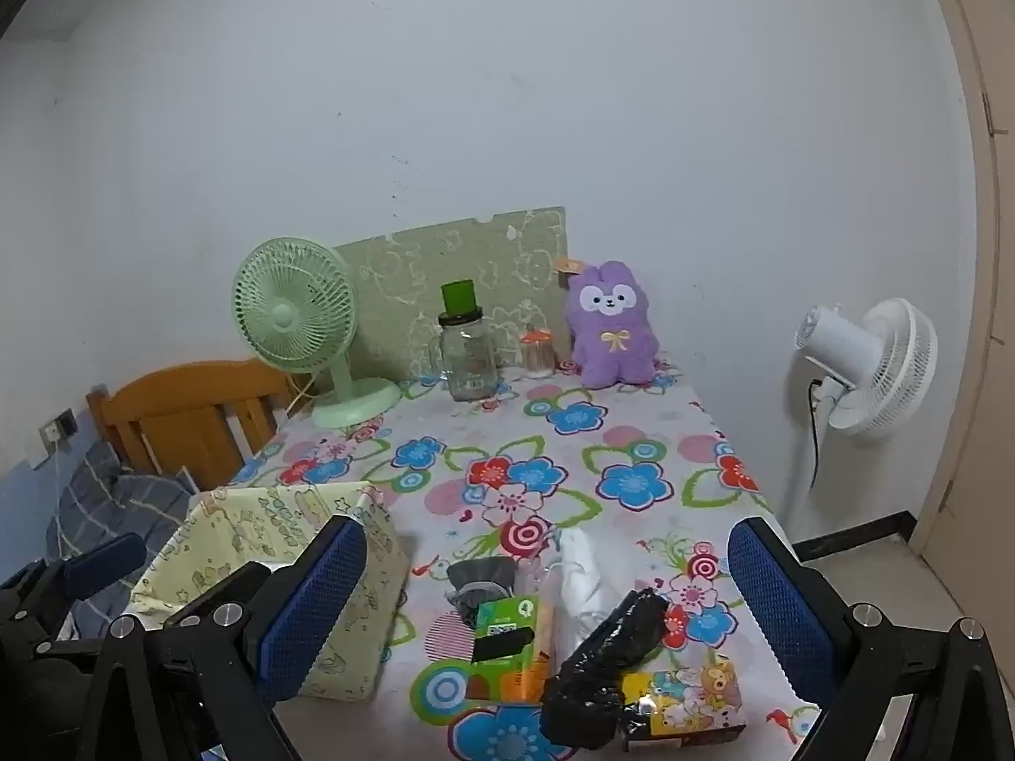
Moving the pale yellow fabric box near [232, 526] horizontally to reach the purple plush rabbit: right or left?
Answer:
right
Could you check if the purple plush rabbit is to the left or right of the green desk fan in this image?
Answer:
right
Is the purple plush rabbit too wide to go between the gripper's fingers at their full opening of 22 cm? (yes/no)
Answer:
no
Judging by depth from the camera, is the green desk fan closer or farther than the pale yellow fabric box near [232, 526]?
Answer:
farther
